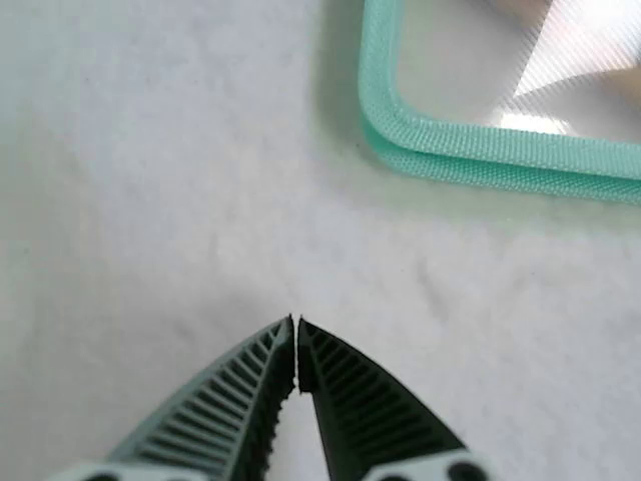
Q1. Work out how far point x=630, y=123 is from the camera's viewpoint. Answer in centimeters. Roughly is fine.
A1. 17

Q2. Where along the depth axis is point x=358, y=137, counting from the camera in centimeters? Roughly is fine.
A2. 18

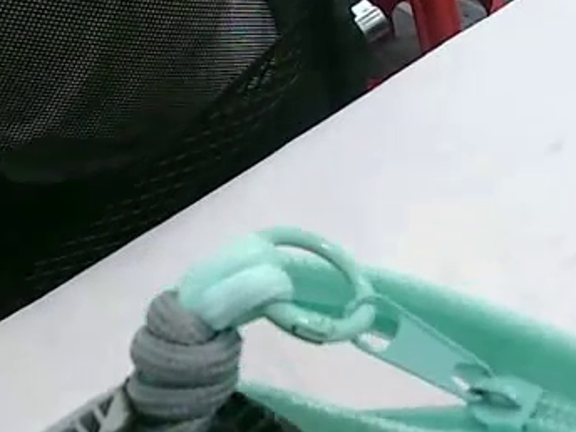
Q3. Work out how far point x=526, y=143 is from the camera's viewpoint. Answer in centimeters. Roughly is fine.
A3. 46

Q4. Where along the depth axis is point x=25, y=24, counting from the camera in centimeters? Roughly is fine.
A4. 56

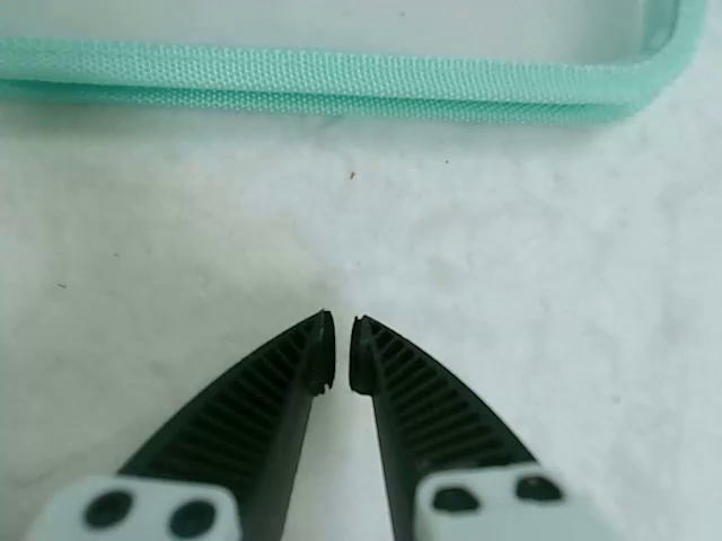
Q5. Work out how far point x=357, y=313 is from the camera's viewpoint. Answer in centimeters. Roughly is fine.
A5. 15

Q6. Where along the depth axis is point x=649, y=271, counting from the camera in centimeters? Roughly is fine.
A6. 15

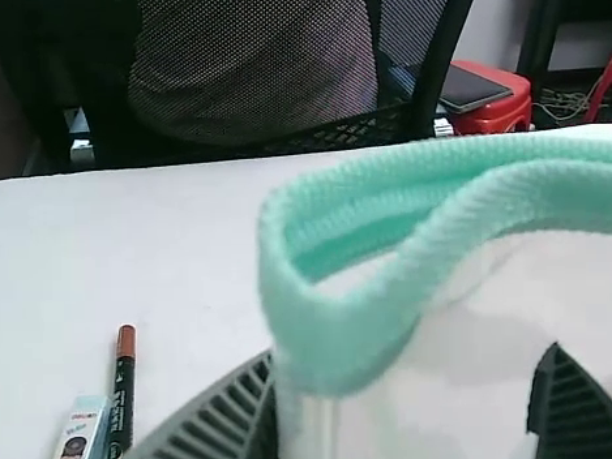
Q7. Work out how far point x=65, y=184 is from the camera's viewpoint. Answer in centimeters. Roughly is fine.
A7. 49

Q8. Where along the depth axis is point x=209, y=39, counting from the camera in centimeters? Roughly is fine.
A8. 65

